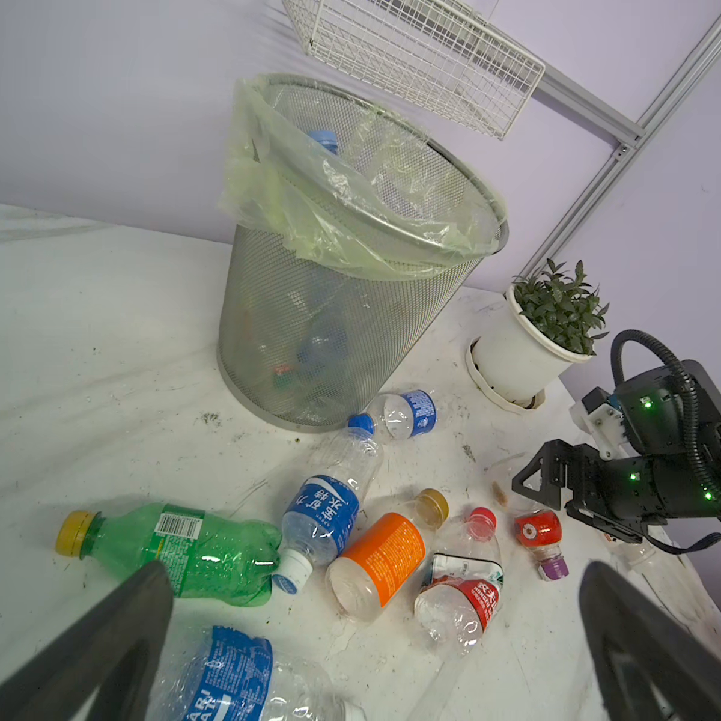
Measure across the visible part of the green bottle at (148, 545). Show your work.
Actual size ≈ 15.8 cm
Opposite edges: (61, 529), (274, 569)
Size in pixels = sqrt((274 - 61)^2 + (569 - 529)^2) = 217 px
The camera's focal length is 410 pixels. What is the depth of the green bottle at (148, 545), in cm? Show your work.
Distance from the camera = focal length * actual size / size in pixels = 410 * 15.8 / 217 = 29.9 cm
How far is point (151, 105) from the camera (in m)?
0.508
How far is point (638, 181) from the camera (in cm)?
80.4
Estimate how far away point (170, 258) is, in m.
0.575
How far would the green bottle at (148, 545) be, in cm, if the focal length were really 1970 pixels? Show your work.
Distance from the camera = focal length * actual size / size in pixels = 1970 * 15.8 / 217 = 143.4 cm
